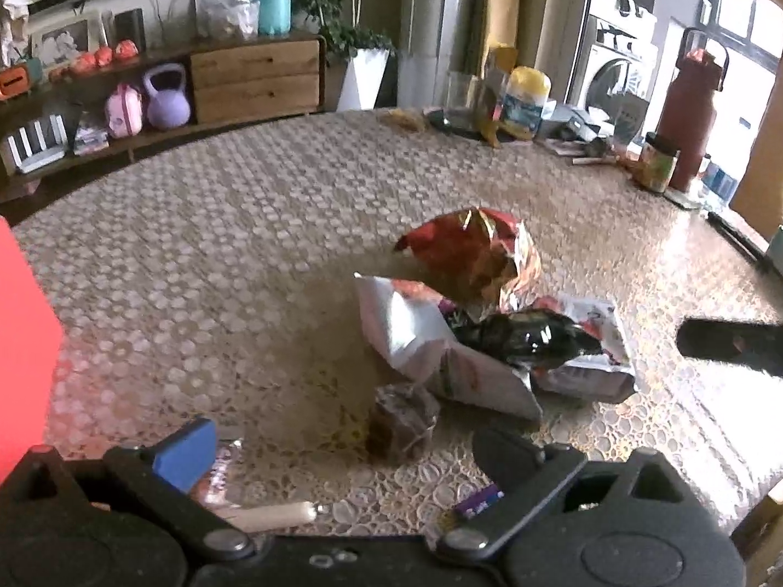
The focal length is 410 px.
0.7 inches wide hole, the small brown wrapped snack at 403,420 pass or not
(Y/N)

N

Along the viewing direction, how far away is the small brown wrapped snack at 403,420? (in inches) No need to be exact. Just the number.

7

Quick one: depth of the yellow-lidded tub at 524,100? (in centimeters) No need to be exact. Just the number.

47

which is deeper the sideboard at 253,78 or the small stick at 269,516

sideboard

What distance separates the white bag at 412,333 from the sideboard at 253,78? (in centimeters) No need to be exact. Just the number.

146

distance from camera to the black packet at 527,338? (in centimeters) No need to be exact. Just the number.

18

